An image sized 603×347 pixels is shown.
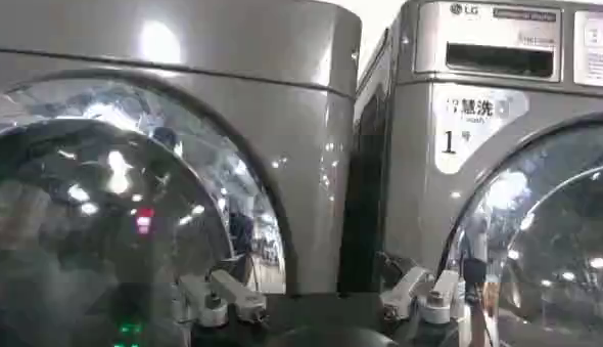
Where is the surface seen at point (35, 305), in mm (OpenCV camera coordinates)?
(-386, 191, 476)

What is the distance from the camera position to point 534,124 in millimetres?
513

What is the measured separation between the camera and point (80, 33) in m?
0.480

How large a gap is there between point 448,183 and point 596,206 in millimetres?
247

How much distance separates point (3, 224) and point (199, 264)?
0.292 meters

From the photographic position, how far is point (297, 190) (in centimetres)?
49.3

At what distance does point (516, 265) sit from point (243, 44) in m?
0.535

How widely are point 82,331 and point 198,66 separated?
1.375 feet

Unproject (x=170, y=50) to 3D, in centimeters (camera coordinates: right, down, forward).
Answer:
(-18.9, -17.6, 48.8)

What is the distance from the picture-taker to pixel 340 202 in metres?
0.532

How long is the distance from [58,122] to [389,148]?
47.8 centimetres

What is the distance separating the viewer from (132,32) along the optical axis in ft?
1.592

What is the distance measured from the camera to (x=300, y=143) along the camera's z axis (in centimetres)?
49.7

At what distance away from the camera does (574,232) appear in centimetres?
53.0

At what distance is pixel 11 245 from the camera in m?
0.480

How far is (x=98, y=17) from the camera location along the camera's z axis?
19.06 inches

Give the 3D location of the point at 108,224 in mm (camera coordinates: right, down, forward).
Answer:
(-284, 75, 490)

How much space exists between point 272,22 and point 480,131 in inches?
13.92
